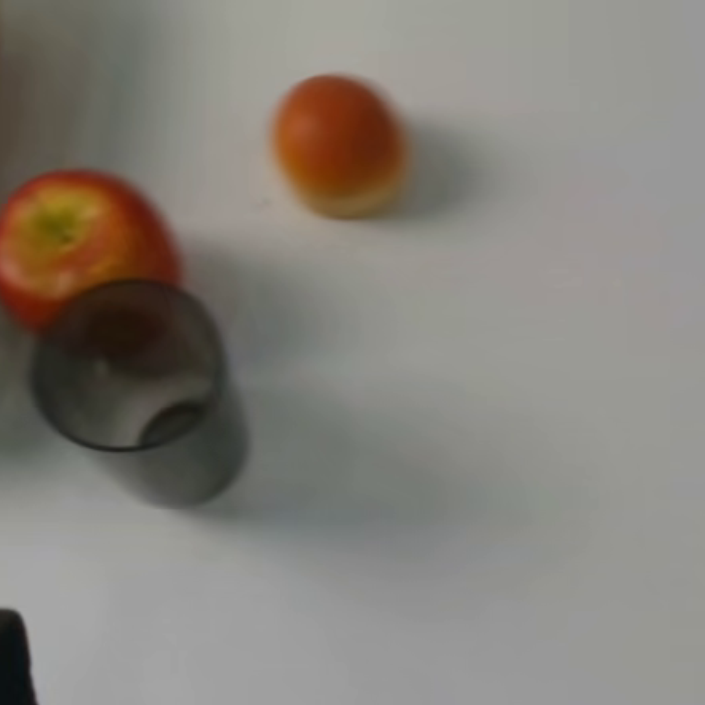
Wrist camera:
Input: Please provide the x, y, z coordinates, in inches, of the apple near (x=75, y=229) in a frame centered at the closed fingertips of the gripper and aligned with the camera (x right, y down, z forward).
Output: (-5.0, -3.9, 11.4)
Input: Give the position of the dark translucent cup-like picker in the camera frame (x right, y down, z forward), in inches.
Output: (-3.9, -0.1, 16.4)
